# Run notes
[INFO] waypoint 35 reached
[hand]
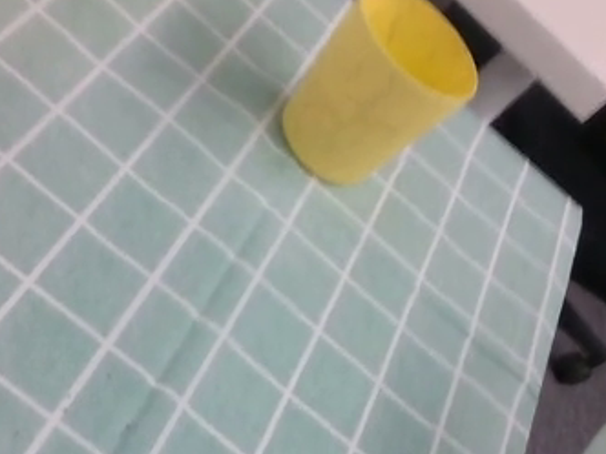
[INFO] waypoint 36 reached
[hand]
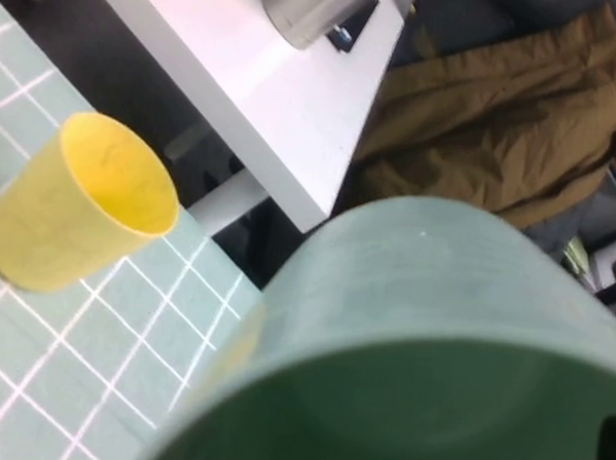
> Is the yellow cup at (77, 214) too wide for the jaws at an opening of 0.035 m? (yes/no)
Yes
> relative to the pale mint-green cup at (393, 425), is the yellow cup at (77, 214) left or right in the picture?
Left
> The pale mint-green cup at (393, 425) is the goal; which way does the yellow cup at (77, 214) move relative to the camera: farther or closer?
Closer
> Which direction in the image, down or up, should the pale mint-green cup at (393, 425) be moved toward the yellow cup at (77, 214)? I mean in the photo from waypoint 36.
Up
